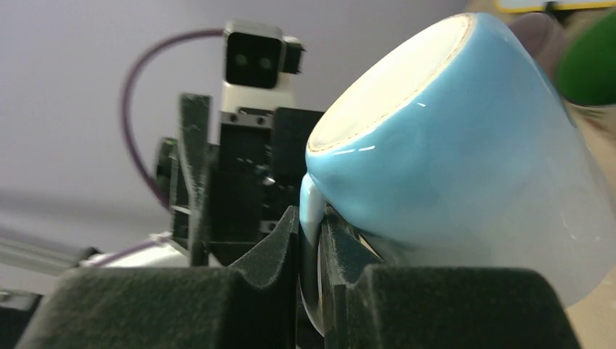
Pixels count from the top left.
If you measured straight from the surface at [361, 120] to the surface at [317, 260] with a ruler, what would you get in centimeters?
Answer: About 4.9 centimeters
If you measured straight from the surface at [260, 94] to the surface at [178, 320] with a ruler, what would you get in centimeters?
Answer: About 23.3 centimeters
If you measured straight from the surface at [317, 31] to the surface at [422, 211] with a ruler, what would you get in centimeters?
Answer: About 58.0 centimeters
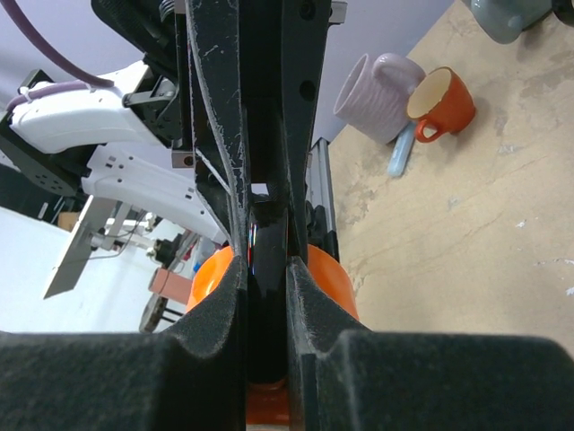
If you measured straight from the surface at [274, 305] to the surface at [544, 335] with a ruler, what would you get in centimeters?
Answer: About 24.4 centimeters
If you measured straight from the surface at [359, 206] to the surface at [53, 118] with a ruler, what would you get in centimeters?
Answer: About 39.3 centimeters
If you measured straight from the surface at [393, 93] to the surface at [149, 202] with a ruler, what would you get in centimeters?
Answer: About 34.6 centimeters
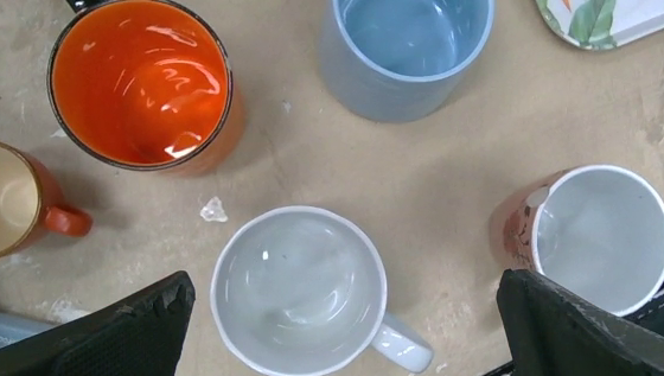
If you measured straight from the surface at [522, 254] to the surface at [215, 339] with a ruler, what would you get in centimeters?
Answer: About 20.3 centimeters
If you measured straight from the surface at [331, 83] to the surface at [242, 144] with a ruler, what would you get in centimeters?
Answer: About 7.2 centimeters
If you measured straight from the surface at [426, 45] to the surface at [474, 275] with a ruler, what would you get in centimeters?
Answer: About 16.5 centimeters
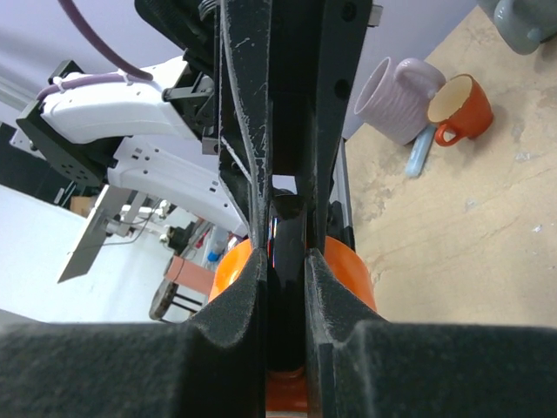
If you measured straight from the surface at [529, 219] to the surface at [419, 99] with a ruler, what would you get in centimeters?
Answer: About 22.3 centimeters
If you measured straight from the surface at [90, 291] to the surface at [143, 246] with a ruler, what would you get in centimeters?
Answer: About 54.5 centimeters
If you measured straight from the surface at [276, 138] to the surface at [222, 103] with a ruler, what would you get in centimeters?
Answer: About 4.3 centimeters
